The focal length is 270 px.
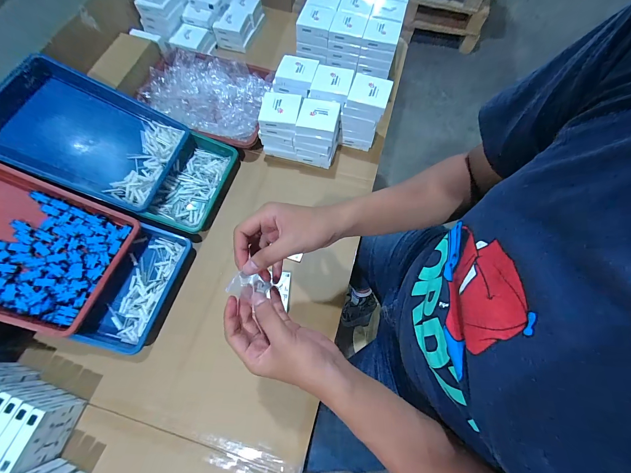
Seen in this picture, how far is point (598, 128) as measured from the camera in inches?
7.70

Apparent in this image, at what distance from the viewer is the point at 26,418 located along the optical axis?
0.402 m

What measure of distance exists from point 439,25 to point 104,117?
2.256m

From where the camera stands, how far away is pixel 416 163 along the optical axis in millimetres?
1732

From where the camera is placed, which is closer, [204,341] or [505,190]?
[505,190]

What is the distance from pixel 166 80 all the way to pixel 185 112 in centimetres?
11.6

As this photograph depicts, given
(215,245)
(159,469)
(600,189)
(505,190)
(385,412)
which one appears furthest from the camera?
(215,245)

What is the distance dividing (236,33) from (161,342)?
2.750 feet

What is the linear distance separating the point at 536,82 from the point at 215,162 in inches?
23.89

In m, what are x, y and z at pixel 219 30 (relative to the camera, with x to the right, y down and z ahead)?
(-0.277, -0.596, 0.769)

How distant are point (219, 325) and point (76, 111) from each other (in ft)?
1.803

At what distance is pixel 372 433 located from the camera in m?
0.282

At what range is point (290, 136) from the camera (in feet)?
2.004

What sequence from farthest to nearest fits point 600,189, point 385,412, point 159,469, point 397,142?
point 397,142 > point 159,469 > point 385,412 > point 600,189

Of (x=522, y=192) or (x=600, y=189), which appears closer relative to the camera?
(x=600, y=189)

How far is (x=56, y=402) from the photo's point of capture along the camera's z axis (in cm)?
44.4

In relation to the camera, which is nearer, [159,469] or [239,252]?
[239,252]

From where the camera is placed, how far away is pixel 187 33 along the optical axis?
29.33 inches

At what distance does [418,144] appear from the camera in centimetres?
172.2

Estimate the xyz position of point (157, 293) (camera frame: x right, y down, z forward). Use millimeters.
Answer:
(-325, 117, 543)

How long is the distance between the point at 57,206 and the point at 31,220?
0.046 metres

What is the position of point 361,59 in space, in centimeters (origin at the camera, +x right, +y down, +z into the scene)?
(12.1, -46.3, 69.2)

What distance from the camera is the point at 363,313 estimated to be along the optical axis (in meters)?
1.049
